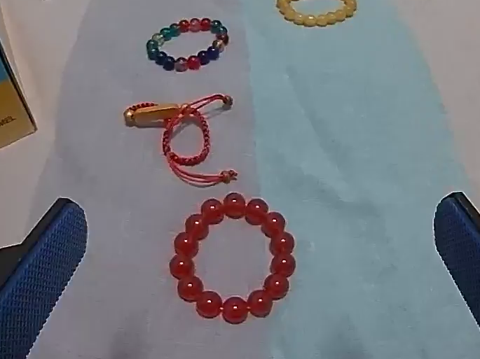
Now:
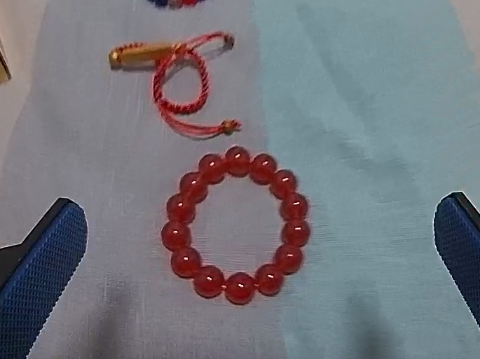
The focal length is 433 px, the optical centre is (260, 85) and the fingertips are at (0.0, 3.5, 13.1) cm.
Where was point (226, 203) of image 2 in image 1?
[224, 239]
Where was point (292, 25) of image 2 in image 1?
[282, 86]
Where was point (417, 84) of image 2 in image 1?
[391, 135]
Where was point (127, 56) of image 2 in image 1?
[139, 114]
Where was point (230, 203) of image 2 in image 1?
[227, 239]
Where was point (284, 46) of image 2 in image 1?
[275, 105]
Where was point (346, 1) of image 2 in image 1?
[331, 62]
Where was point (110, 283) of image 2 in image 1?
[123, 307]
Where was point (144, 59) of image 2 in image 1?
[154, 117]
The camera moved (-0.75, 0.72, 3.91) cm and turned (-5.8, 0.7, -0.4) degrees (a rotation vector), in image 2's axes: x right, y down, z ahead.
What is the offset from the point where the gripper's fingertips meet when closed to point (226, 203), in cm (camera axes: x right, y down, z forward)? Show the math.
Match in image 1: (224, 239)
Lens distortion: too large to triangulate
Depth ≈ 20.1 cm
Right of the camera ≈ -1.6 cm
Down from the camera ≈ 5.7 cm
From the fingertips = (right, down, depth) − fingertips = (-1.6, 5.7, 20.1) − (0.0, 3.5, 13.1) = (-1.6, 2.2, 7.0) cm
Is that point where the fingertips would close? no
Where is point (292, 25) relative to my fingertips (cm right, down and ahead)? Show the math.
Match in image 1: (282, 86)
Lens distortion: small
Without the rotation = (282, 86) rotated by (5.8, -0.7, 0.4) degrees = (277, 42)
Disparity in y = 42 − 25 = 17 px
Pixels from centre = 42 − 85 = -43 px
Depth = (focal length × move down − pixels from centre × move ahead) / disparity = (433 × 0.72 − (-43) × 3.91) / 17 = (311.76 − (-168.13)) / 17 = 479.89 / 17 = 28.2 cm
Right of the camera = (x − centre x) × depth / focal length = (292 − 260) × 28.2 / 433 = 2.1 cm
Down from the camera = (y − centre y) × depth / focal length = (25 − 85) × 28.2 / 433 = -3.9 cm
From the fingertips = (right, down, depth) − fingertips = (2.1, -3.9, 28.2) − (0.0, 3.5, 13.1) = (2.1, -7.4, 15.1) cm
Is that point where the fingertips would close? no
